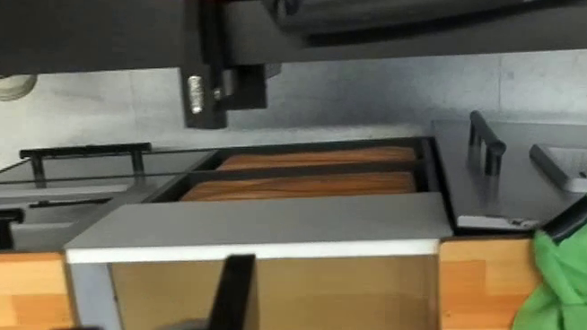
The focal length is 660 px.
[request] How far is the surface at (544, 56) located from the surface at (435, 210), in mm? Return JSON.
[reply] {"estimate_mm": 527}
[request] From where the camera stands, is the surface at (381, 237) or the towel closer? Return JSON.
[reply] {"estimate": "towel"}
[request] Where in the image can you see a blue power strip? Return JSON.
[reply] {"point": null}
